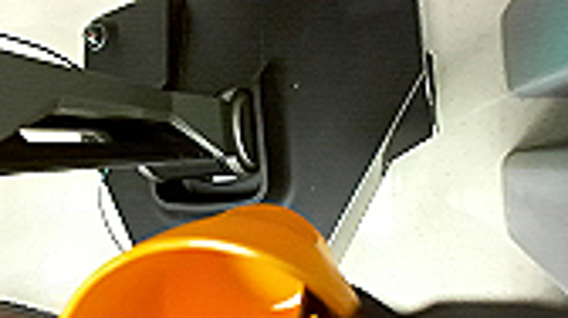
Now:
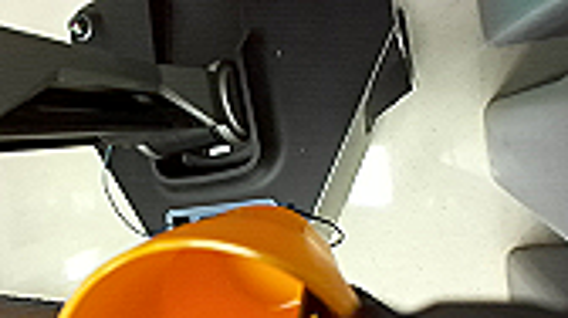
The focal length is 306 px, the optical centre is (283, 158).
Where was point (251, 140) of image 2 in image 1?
[260, 173]
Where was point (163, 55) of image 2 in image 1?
[177, 75]
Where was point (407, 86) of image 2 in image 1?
[428, 132]
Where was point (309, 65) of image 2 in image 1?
[329, 103]
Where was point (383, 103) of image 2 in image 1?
[401, 146]
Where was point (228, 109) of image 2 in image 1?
[238, 140]
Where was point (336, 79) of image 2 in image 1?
[356, 120]
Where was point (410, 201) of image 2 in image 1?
[417, 247]
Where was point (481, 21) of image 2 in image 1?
[506, 71]
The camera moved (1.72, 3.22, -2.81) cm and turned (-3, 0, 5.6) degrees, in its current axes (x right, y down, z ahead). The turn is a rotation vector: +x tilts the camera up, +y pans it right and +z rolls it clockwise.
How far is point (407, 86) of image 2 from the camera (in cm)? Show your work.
In image 1: (428, 132)
Lens distortion: small
Corrected for the turn = (428, 132) rotated by (3, 0, -5.6) degrees = (425, 102)
Disparity in x = 425 - 407 = 18 px
Pixels from centre = 425 - 283 = 142 px
Depth = (focal length × move right - pixels from centre × move ahead) / disparity = (306 × 1.72 - 142 × (-2.81)) / 18 = (526.32 - (-399.02)) / 18 = 925.34 / 18 = 51.4 cm
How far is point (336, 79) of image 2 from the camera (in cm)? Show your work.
In image 1: (356, 120)
Lens distortion: small
Corrected for the turn = (356, 120) rotated by (3, 0, -5.6) degrees = (352, 97)
Disparity in y = 97 - 79 = 18 px
Pixels from centre = 97 - 158 = -61 px
Depth = (focal length × move down - pixels from centre × move ahead) / disparity = (306 × 3.22 - (-61) × (-2.81)) / 18 = (985.32 - 171.41) / 18 = 813.91 / 18 = 45.2 cm
